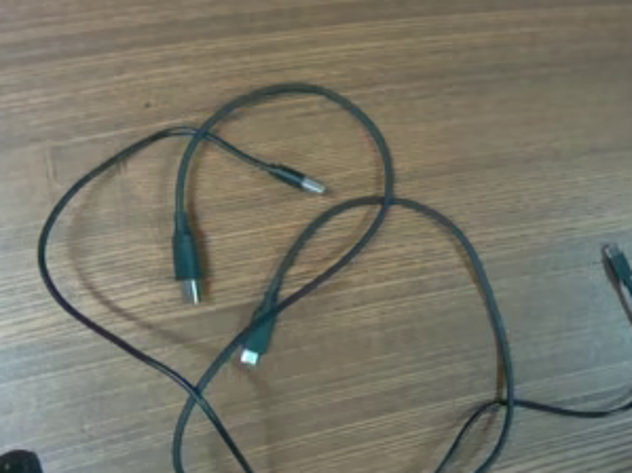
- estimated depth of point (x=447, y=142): 41.9 centimeters
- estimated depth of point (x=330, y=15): 41.9 centimeters
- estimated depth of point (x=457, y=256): 41.1 centimeters
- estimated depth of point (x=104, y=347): 37.6 centimeters
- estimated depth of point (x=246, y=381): 38.4 centimeters
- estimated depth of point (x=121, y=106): 39.4 centimeters
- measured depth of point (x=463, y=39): 43.0 centimeters
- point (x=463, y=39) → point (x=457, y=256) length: 13.9 centimeters
